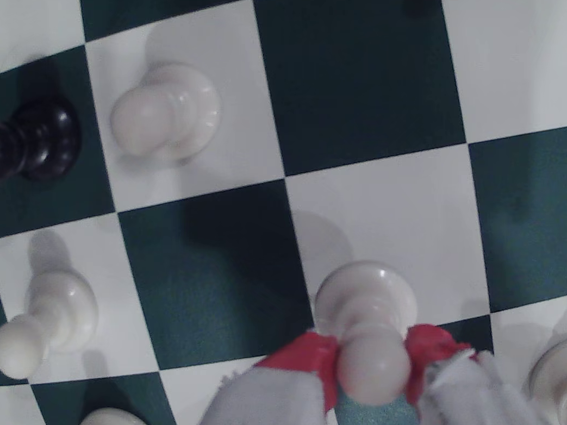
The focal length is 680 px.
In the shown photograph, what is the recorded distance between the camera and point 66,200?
14.1cm

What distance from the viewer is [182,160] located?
0.14 metres

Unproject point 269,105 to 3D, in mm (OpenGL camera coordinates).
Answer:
(-3, 21, -133)

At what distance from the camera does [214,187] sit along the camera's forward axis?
138mm

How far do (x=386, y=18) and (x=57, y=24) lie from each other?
7.1 centimetres

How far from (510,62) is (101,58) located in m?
0.09

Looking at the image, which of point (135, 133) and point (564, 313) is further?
point (564, 313)

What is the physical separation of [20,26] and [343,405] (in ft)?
0.37

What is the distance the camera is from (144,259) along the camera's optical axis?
0.468 feet

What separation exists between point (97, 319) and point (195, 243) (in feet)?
0.10

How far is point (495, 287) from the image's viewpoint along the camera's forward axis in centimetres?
13.7

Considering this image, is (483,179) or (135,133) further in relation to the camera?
(483,179)

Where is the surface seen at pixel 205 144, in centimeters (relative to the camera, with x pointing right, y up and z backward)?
(-1.6, 1.4, -13.3)

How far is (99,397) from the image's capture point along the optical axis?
151 mm

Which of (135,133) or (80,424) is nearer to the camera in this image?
(135,133)

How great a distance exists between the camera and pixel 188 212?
0.458 ft

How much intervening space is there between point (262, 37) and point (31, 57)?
0.05 metres

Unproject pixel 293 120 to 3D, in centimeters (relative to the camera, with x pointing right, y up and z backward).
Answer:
(0.2, 1.8, -13.4)

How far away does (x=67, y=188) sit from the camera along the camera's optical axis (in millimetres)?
141

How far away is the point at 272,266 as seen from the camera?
0.14m
